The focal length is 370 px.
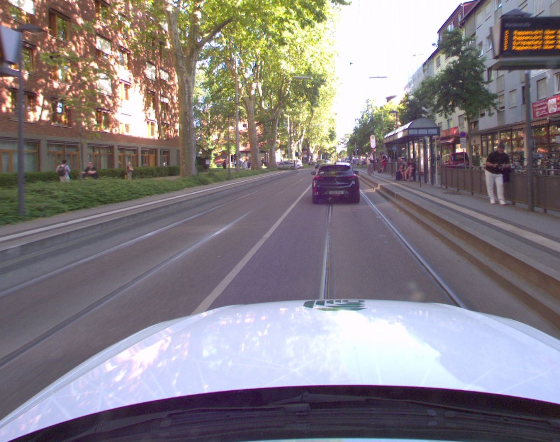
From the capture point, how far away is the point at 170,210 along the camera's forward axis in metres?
11.7

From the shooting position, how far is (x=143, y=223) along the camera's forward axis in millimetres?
9876

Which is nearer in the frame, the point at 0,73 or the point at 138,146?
the point at 0,73

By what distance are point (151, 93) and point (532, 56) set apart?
1593 inches

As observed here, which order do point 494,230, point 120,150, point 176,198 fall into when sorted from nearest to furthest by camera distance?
point 494,230 → point 176,198 → point 120,150

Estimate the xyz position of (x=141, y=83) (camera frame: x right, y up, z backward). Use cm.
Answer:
(-1377, 1370, -3809)

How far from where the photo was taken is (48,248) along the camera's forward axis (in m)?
7.20

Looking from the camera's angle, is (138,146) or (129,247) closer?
(129,247)

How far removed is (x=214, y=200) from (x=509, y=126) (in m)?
21.3

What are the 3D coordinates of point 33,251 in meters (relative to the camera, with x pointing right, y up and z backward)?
(-3.95, -0.41, -6.85)

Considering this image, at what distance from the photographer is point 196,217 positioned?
11.3 meters

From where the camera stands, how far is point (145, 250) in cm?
732

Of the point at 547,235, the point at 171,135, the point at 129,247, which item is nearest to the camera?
the point at 547,235

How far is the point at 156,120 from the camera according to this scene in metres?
41.8

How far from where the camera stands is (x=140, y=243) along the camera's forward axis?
8003mm

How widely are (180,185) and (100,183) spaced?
17.3 ft

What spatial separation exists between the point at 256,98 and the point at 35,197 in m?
39.8

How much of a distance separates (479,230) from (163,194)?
13080 mm

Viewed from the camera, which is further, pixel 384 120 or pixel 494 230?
pixel 384 120

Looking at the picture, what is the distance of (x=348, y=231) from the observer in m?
7.93

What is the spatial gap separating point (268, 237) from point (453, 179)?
9.30 meters

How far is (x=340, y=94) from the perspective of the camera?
68.5m

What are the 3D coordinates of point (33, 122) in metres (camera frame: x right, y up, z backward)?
(-15.56, 6.44, -25.59)
